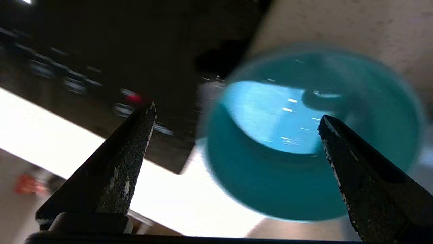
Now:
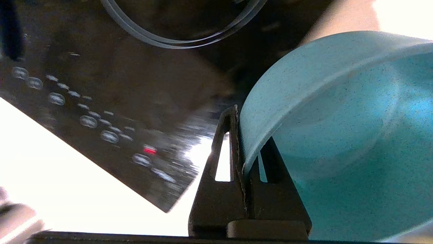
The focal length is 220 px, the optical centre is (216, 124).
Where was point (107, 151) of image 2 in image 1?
[81, 106]
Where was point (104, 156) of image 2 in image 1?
[80, 113]
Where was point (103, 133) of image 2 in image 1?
[65, 81]
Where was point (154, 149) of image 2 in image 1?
[135, 95]
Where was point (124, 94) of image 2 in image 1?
[67, 15]
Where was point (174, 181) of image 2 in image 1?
[173, 133]
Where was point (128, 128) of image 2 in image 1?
[90, 69]
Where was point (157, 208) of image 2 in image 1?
[165, 169]
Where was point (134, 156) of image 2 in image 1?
[115, 107]
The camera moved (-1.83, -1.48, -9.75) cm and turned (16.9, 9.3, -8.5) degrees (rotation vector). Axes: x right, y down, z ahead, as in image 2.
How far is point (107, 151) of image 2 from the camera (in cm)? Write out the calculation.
Same point in image 1: (81, 106)
Lens distortion: small
Without the rotation = (81, 106) rotated by (-16.9, -9.3, 8.5) degrees = (25, 148)
Disparity in x = 25 − 107 = -82 px
Pixels from centre = 25 − 216 = -191 px
Depth = (focal length × move right − pixels from centre × move ahead) / disparity = (220 × (-1.83) − (-191) × (-9.75)) / (-82) = (-402.6 − 1862.25) / (-82) = -2264.85 / (-82) = 27.6 cm
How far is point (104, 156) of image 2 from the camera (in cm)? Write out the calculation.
Same point in image 1: (80, 113)
Lens distortion: small
Without the rotation = (80, 113) rotated by (-16.9, -9.3, 8.5) degrees = (20, 155)
Disparity in x = 20 − 104 = -84 px
Pixels from centre = 20 − 216 = -196 px
Depth = (focal length × move right − pixels from centre × move ahead) / disparity = (220 × (-1.83) − (-196) × (-9.75)) / (-84) = (-402.6 − 1911) / (-84) = -2313.6 / (-84) = 27.5 cm
